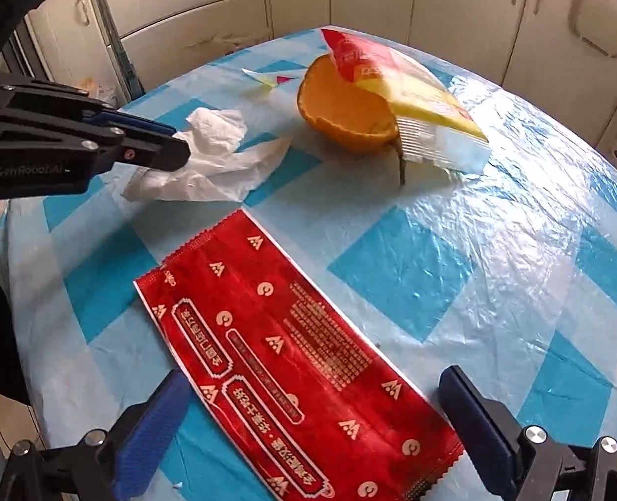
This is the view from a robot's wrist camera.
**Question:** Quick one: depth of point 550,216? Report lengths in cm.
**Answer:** 15.8 centimeters

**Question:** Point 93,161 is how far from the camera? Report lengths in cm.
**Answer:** 8.6 centimeters

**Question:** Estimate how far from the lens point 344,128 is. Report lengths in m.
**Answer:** 0.156 meters

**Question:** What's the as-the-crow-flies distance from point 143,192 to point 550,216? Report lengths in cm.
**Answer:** 25.0 centimeters

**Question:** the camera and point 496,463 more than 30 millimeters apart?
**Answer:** yes

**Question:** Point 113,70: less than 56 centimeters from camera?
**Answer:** no

